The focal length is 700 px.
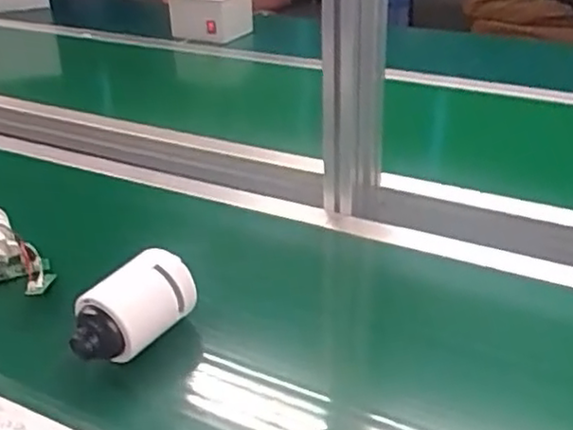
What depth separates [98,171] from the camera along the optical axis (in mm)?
1027

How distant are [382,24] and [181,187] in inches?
13.74

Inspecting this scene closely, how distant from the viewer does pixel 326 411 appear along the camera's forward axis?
2.417 feet

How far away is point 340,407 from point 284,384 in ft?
0.211

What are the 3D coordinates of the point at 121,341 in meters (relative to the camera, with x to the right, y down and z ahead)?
(-0.151, 0.116, 0.638)

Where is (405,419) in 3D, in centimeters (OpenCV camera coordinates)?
(12.3, 21.0, 71.5)

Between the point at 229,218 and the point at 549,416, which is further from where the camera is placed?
the point at 229,218

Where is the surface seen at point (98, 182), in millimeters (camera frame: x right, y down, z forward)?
(-275, -48, 1017)

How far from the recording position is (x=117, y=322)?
626 mm

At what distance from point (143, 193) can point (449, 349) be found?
488 mm

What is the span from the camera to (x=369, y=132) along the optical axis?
3.466 feet

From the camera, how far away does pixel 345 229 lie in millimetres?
906

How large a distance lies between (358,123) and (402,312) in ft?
1.284

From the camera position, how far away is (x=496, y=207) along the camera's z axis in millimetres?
944

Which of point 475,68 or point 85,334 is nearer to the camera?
point 85,334

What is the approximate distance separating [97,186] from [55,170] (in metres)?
0.077

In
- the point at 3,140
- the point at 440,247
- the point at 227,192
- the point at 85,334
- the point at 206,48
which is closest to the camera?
the point at 85,334

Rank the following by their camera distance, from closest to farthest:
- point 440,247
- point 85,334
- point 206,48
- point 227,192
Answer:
point 85,334 < point 440,247 < point 227,192 < point 206,48

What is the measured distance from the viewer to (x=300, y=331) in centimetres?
73.7

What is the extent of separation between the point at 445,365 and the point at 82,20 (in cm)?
139.3

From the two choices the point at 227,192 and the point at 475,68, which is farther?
the point at 475,68

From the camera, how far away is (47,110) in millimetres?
1189

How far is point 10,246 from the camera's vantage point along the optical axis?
777mm
